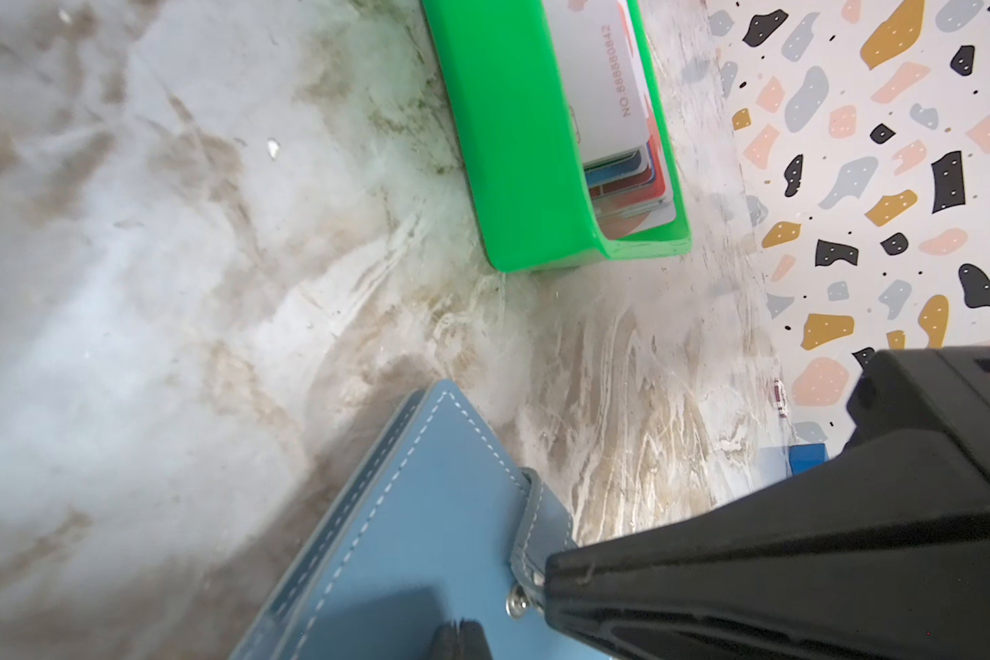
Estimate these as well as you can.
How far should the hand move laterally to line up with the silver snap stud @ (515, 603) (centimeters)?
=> Right by 1.3 centimeters.
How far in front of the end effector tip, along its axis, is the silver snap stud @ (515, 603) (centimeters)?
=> 1.0 centimeters.
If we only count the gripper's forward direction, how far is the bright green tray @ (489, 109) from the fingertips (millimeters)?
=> 90 millimeters.
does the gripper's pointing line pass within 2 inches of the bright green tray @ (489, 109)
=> No.
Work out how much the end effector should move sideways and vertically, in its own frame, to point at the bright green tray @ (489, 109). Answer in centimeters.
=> Right by 0.9 centimeters and up by 9.7 centimeters.
